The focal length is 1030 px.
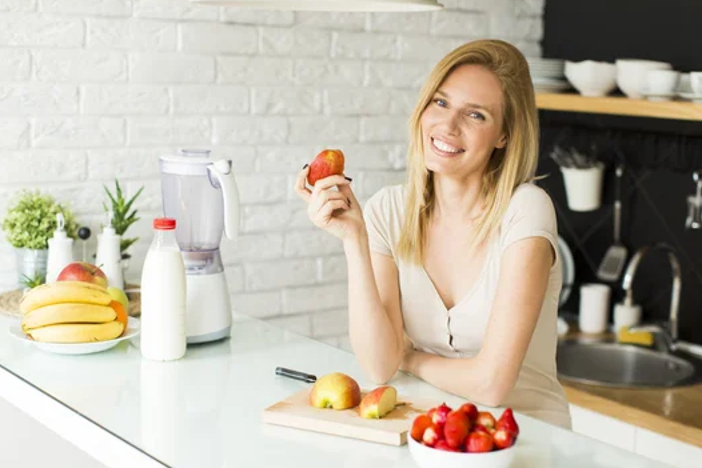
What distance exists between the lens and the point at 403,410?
1.74m

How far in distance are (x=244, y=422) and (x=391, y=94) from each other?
5.87 feet

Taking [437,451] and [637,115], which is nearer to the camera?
[437,451]

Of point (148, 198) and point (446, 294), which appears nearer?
point (446, 294)

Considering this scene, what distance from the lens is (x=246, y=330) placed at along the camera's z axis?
7.85ft

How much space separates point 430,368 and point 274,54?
135 cm

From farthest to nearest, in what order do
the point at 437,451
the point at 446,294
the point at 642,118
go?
the point at 642,118, the point at 446,294, the point at 437,451

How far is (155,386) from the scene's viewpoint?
194 centimetres

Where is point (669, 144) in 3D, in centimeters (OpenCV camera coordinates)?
(102, -29, 328)

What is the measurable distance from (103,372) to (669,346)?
1.93 meters

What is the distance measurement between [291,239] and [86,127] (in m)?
0.74

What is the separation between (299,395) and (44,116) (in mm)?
1249

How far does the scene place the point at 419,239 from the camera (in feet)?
7.39

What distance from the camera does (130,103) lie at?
2.79m

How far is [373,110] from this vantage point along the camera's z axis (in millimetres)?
3285

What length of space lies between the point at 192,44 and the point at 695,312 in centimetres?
177

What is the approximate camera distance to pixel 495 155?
2.29m

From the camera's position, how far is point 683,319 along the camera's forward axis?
10.8 feet

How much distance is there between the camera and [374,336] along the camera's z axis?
2.03 metres

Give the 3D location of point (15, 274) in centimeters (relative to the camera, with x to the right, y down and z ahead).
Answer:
(-87, 10, 269)

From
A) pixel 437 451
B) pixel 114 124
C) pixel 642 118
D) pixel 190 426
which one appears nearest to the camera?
pixel 437 451

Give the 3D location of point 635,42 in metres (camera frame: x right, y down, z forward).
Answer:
(0.95, -0.64, 3.40)

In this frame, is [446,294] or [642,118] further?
[642,118]
